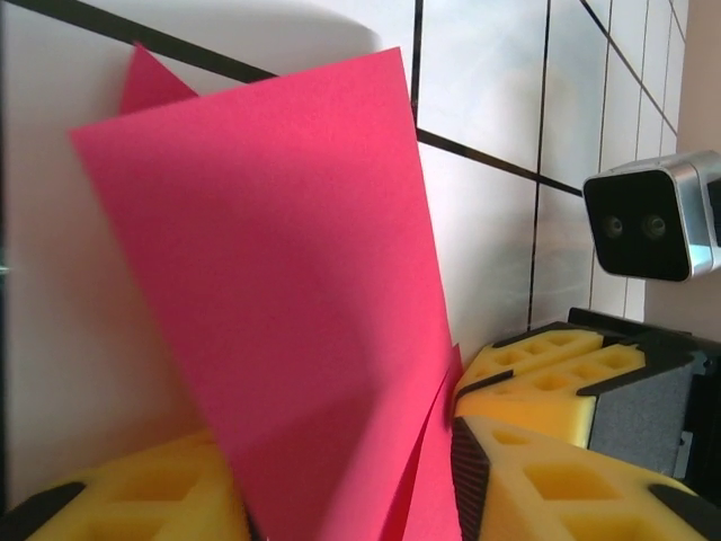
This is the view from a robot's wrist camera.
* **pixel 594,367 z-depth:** 5 inches.
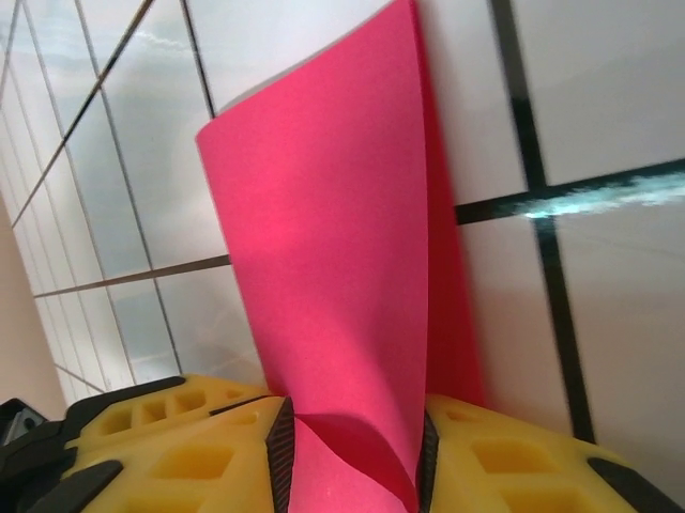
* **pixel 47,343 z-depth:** 24 inches.
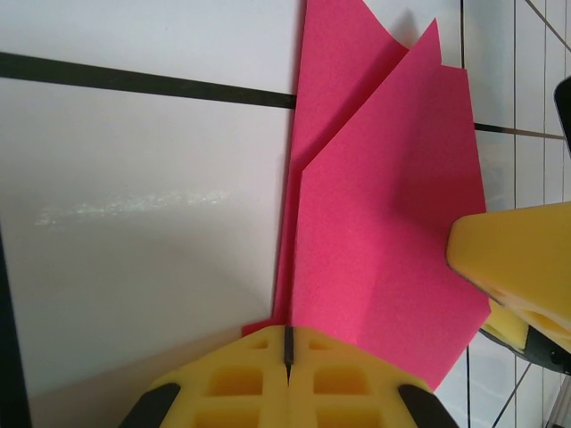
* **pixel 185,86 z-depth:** 3 inches.
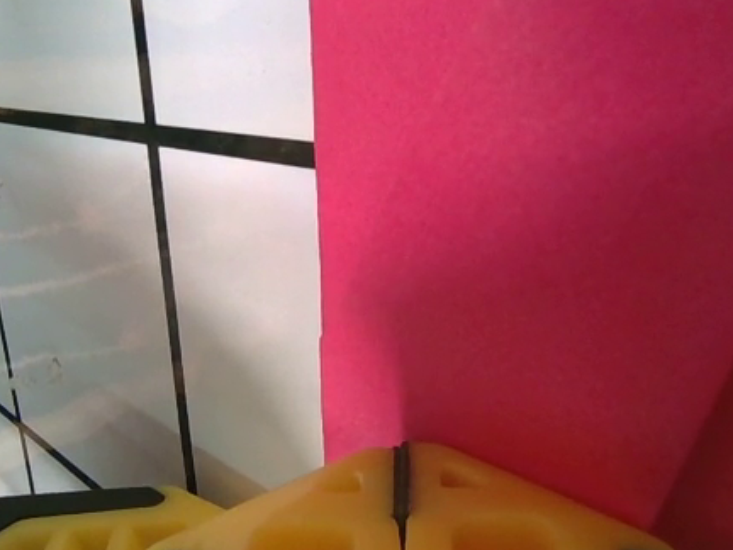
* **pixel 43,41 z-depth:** 6 inches.
